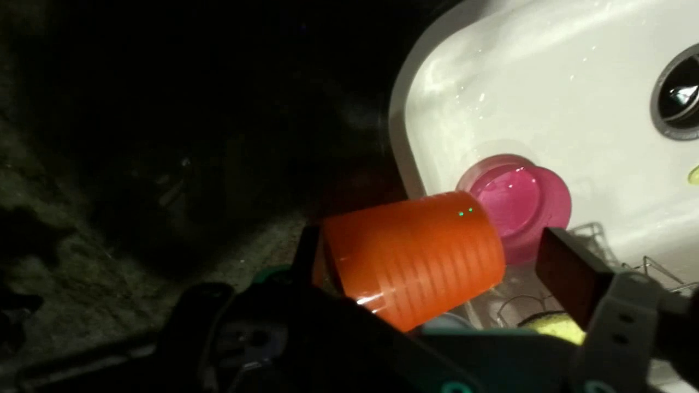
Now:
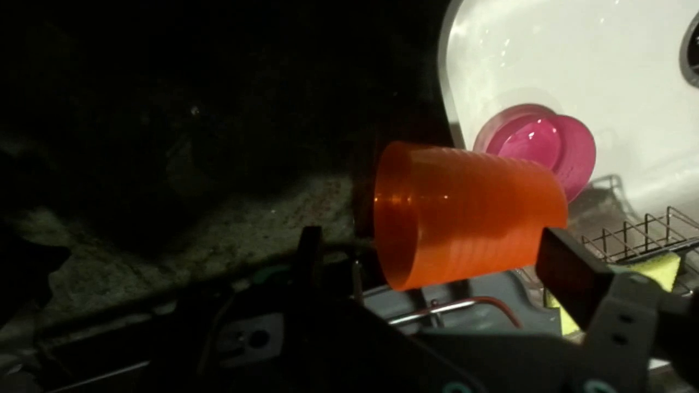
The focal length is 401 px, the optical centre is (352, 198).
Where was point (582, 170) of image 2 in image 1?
[560, 218]
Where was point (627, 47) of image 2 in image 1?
[599, 103]
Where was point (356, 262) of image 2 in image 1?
hidden
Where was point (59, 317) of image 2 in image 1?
[41, 358]
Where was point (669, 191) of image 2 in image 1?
[651, 239]
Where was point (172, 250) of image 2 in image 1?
[149, 295]
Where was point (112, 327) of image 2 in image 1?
[90, 369]
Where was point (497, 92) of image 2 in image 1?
[475, 143]
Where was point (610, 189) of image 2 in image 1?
[592, 236]
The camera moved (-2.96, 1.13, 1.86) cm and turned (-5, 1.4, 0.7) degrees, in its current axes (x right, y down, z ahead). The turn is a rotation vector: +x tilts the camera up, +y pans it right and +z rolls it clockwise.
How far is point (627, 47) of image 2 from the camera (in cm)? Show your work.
In image 1: (599, 103)
Lens distortion: small
Corrected for the turn = (599, 103) rotated by (5, -1.4, -0.7) degrees = (590, 64)
Shift in x = 590 - 627 = -37 px
Pixels from centre = 590 - 352 = 238 px
Depth = (focal length · move right - pixels from centre · move ahead) / shift = (401 · (-2.96) - 238 · 1.86) / (-37) = (-1186.96 - 442.68) / (-37) = -1629.64 / (-37) = 44.0 cm
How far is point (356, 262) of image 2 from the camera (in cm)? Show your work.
In image 1: hidden, so can't triangulate
Depth by eye ≈ 25.4 cm
